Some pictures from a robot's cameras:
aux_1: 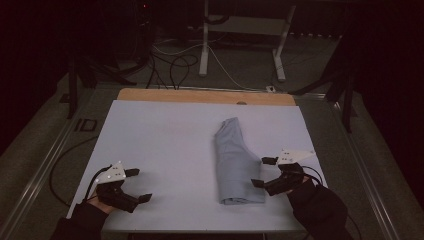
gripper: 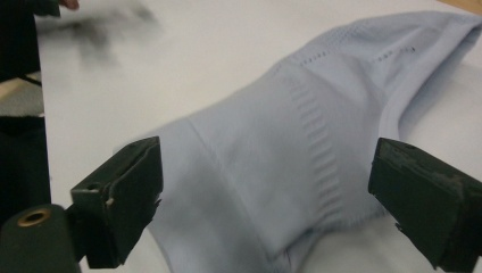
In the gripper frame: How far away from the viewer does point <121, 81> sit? 302 mm
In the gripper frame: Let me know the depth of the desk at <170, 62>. 315 mm
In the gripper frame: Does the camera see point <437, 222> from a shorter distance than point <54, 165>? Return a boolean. true
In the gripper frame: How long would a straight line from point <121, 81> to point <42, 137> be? 109 mm
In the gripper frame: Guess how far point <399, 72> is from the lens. 201 mm
